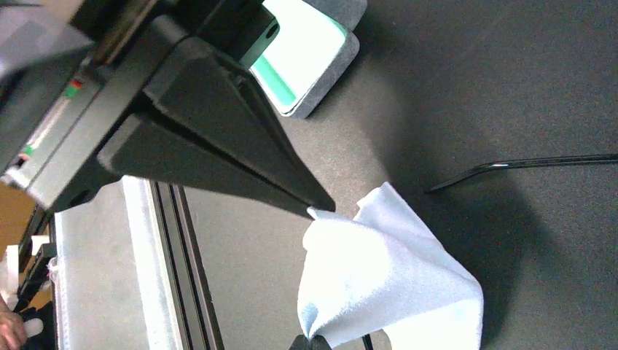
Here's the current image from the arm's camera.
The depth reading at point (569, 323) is 0.124 meters.
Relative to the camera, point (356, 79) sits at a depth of 0.196 meters.
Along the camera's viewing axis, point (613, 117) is 0.119 meters out.
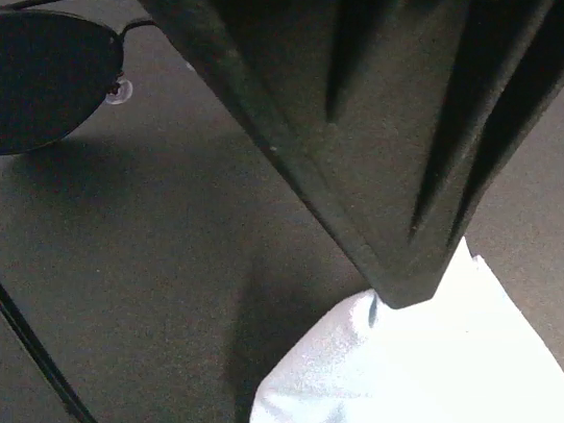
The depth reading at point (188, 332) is 0.150 meters.
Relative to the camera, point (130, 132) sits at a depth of 0.176 meters.
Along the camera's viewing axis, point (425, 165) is 0.074 meters out.
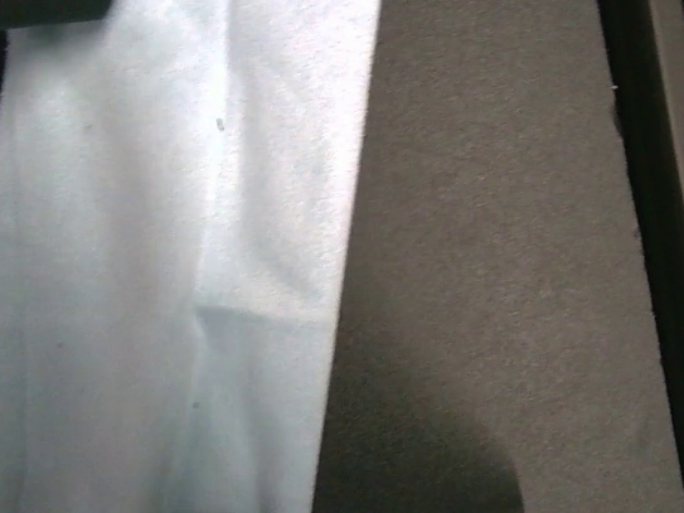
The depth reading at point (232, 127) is 0.109 meters.
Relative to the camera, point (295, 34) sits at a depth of 0.108 meters.
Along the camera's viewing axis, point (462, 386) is 0.116 meters out.
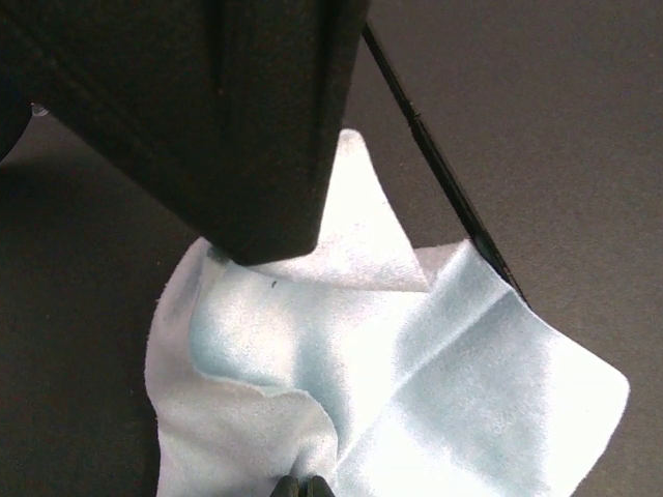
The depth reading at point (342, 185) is 0.067 meters.
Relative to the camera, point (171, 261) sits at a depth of 0.128 meters.
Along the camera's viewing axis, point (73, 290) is 0.123 meters out.
